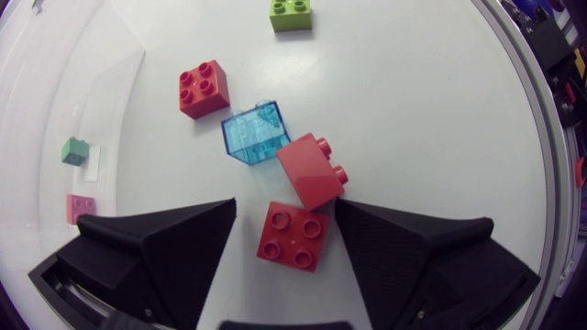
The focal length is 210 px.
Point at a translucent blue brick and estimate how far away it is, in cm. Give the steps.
Location: (253, 129)
Edges: (225, 145), (283, 125)
Apparent size = √((283 − 225)² + (145 − 125)²) = 61 px
Real size ≈ 3.1 cm
Distance = focal length × real size ÷ apparent size = 210 × 3.1 ÷ 61 = 10.7 cm
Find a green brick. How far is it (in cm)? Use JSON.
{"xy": [290, 12], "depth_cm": 13.3}
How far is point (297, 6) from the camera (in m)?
0.129
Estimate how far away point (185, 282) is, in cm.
4.9
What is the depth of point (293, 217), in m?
0.101
